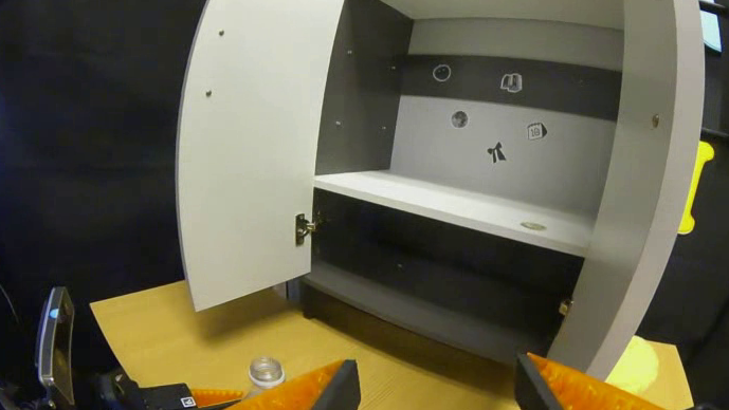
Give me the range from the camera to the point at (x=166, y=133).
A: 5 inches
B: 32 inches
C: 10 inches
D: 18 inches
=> B
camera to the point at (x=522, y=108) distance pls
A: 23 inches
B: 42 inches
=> A
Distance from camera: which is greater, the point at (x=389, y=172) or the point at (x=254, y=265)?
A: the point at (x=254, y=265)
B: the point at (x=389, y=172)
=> B
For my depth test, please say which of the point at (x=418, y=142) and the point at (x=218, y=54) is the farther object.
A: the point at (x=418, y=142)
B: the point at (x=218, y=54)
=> A
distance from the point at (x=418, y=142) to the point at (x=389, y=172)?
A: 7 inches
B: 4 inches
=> B
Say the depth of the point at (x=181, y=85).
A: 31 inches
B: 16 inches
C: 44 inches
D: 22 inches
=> A
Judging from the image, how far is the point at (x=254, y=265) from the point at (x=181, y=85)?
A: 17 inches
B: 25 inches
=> B
